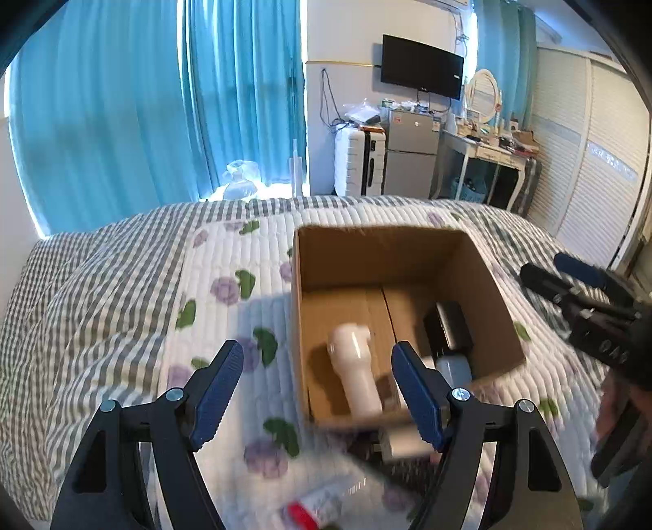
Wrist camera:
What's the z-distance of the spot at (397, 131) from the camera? Roughly 141.8cm.
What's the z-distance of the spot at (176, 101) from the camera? Roughly 123.6cm.
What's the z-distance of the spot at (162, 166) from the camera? Roughly 122.9cm.
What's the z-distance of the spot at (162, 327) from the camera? Roughly 26.1cm.
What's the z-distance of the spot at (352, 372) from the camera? Roughly 23.9cm.
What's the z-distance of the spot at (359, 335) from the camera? Roughly 26.0cm.
